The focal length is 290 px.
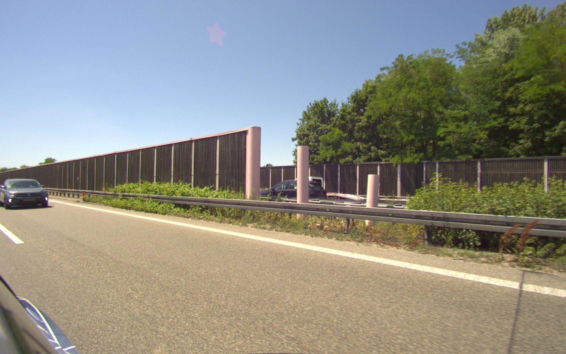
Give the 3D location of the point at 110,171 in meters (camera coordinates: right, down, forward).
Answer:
(-12.56, -0.32, 21.91)

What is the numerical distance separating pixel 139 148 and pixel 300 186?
13065 mm

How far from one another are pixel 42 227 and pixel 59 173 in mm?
27464

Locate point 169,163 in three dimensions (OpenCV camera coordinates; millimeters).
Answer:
(-5999, -646, 16170)

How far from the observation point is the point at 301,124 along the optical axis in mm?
36195

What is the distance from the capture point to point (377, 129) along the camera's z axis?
30.2 m

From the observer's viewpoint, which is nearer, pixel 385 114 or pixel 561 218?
pixel 561 218

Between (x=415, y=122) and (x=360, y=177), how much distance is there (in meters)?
7.16

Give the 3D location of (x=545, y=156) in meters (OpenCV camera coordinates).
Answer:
(20.50, -1.46, 22.59)

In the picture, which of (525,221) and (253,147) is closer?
(525,221)

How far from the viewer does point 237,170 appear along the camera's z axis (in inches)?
489

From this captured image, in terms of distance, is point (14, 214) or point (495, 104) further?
point (495, 104)

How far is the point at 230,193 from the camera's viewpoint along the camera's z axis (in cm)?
1254

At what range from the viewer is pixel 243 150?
40.0ft

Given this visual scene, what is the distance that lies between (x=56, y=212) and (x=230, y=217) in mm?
9262

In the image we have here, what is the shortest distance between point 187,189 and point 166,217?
5.65 feet

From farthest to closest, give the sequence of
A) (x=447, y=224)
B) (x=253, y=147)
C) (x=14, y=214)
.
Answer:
(x=14, y=214)
(x=253, y=147)
(x=447, y=224)

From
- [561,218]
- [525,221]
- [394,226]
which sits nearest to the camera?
[561,218]

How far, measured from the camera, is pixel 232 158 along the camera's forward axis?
41.4ft

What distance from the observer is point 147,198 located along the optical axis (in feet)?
47.3

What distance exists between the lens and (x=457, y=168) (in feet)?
79.9

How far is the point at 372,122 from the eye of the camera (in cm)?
2970

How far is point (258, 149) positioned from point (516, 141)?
25.3 m
